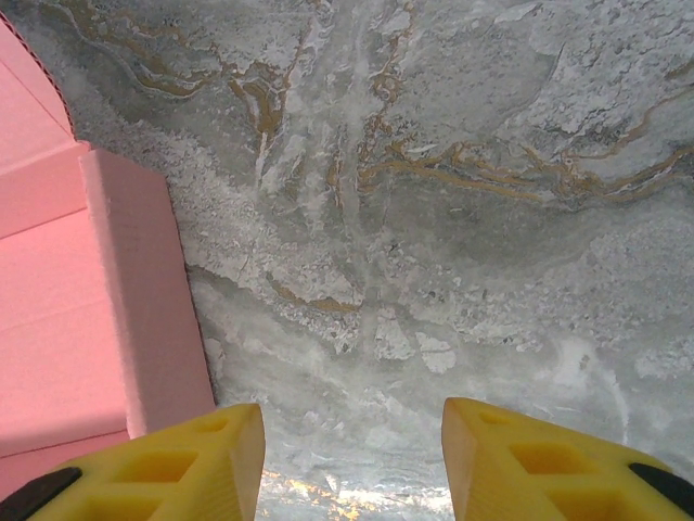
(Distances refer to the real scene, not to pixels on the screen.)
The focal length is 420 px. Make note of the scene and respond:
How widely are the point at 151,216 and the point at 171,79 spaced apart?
0.064m

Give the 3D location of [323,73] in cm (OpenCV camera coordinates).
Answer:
(-1.0, -7.4, 16.7)

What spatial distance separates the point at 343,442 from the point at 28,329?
15.2cm

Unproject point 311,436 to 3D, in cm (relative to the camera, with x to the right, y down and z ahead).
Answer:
(-1.4, 6.9, 16.6)

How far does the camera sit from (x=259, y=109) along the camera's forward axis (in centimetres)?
17.2

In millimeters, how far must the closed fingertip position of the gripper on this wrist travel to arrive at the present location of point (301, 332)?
77

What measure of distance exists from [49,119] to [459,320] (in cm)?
15.3

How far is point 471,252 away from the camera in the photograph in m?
0.154

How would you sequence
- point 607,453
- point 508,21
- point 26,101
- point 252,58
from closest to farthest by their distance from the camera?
1. point 607,453
2. point 26,101
3. point 508,21
4. point 252,58

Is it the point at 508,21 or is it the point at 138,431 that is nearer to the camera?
the point at 138,431

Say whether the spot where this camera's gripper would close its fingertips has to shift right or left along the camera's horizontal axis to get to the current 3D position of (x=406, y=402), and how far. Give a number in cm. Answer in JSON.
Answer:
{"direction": "right", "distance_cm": 2.0}

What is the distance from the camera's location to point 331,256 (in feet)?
0.541

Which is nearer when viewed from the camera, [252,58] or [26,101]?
[26,101]

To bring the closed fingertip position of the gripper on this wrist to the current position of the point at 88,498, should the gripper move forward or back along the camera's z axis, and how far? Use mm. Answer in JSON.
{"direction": "back", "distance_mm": 35}

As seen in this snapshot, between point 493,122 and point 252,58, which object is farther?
point 252,58

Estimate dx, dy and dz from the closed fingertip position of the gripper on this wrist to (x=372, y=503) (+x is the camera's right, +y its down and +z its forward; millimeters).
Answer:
(8, 57, 67)

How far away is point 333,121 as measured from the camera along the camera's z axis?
166 mm

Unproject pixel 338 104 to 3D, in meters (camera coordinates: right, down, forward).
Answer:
(-0.004, -0.061, 0.165)

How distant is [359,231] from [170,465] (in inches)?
4.23

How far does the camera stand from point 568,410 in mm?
146

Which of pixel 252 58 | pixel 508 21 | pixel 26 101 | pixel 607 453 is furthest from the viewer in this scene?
pixel 252 58

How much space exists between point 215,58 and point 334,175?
0.241 ft

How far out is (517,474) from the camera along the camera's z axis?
0.061m

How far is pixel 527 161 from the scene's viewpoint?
5.92 inches

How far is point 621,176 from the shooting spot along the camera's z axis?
14.4 centimetres

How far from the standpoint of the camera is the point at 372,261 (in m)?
0.162

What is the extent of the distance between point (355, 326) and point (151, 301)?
74mm
